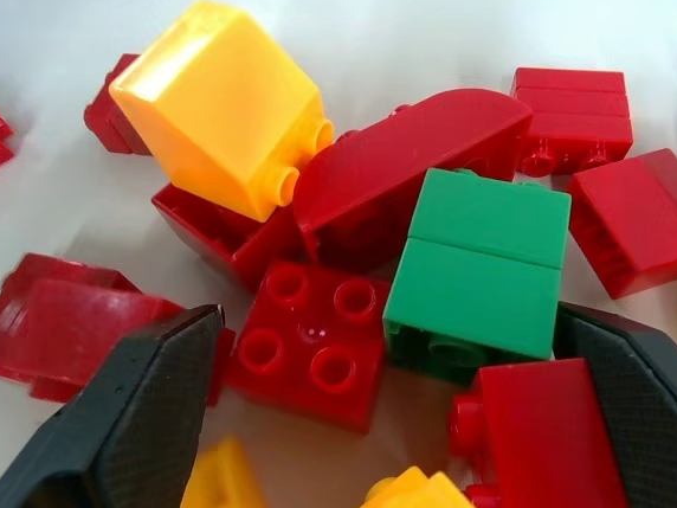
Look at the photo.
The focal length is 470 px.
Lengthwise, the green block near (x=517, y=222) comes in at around 1.2 in.
